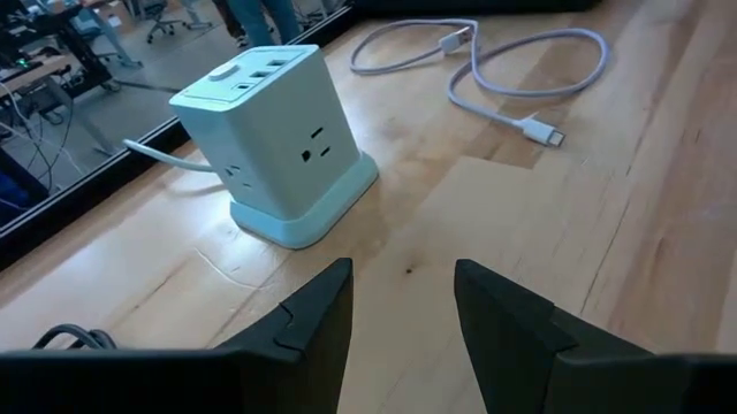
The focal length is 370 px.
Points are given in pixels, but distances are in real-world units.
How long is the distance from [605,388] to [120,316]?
24.5 cm

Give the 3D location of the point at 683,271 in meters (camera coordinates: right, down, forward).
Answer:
(0.121, 0.024, 0.143)

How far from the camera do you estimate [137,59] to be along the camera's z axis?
4.37 m

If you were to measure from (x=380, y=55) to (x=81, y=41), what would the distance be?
13.950 ft

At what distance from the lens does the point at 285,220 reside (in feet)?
0.69

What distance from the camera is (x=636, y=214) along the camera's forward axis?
0.17m

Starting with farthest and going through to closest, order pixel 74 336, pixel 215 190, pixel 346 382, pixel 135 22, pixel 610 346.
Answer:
pixel 135 22, pixel 215 190, pixel 74 336, pixel 346 382, pixel 610 346

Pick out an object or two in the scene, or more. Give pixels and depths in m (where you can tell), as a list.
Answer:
- pale green power cube [282,137]: 0.187 m
- white USB cable [539,130]

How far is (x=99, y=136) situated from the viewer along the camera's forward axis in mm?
2762

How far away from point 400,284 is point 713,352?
0.372 ft

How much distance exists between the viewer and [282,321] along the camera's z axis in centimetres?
6.6

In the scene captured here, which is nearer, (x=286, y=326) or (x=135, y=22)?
(x=286, y=326)

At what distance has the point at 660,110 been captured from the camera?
212 mm

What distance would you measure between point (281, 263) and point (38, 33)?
3793mm

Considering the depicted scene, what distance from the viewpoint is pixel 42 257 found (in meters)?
0.29

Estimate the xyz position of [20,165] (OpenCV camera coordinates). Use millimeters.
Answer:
(-2118, -270, 2230)

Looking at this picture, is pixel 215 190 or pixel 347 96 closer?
pixel 215 190

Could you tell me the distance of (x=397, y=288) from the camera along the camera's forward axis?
6.89 inches
